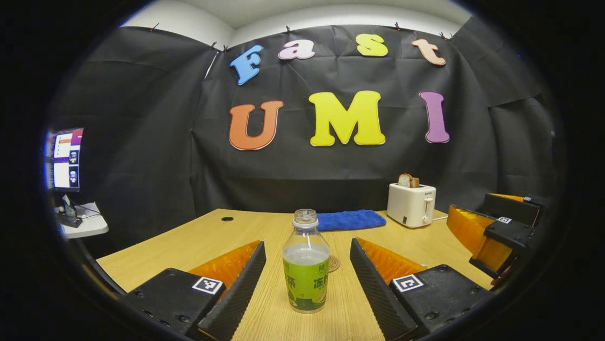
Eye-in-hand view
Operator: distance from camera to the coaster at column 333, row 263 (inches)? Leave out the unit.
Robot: 12.6
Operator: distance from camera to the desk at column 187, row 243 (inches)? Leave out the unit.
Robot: 14.4
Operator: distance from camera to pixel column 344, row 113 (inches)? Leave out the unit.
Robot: 27.6
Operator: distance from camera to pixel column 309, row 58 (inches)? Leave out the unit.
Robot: 29.6
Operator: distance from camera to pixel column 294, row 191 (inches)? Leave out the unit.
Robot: 28.6
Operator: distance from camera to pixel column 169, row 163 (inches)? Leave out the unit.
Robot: 26.0
